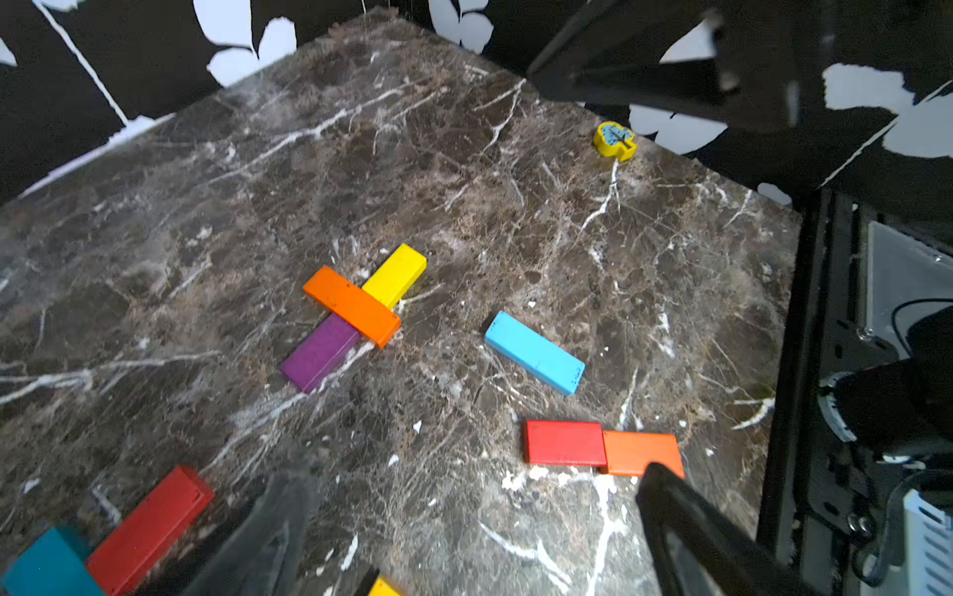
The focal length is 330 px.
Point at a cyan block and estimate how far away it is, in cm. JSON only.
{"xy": [534, 351], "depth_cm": 29.1}
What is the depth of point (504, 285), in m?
0.336
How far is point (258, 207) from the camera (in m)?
0.351
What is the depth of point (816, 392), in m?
0.301
